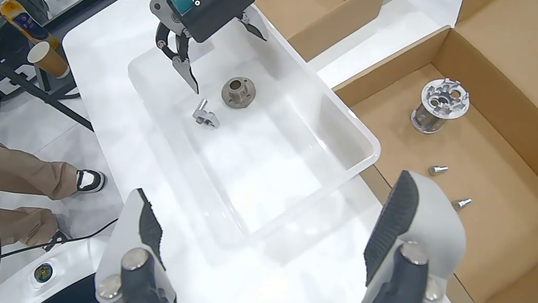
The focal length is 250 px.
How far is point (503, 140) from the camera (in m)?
0.34
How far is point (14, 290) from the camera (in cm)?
57.3
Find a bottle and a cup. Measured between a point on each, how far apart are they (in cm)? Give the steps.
Bottle: at (33, 27), depth ≈ 74.8 cm
Cup: at (42, 56), depth ≈ 68.2 cm
Offset across the image ≈ 17.3 cm
Depth offset = 74.8 - 68.2 = 6.6 cm
Straight-line distance = √(offset across the image² + depth offset²) = √(17.3² + 6.6²) = 18.5 cm
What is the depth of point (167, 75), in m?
0.39
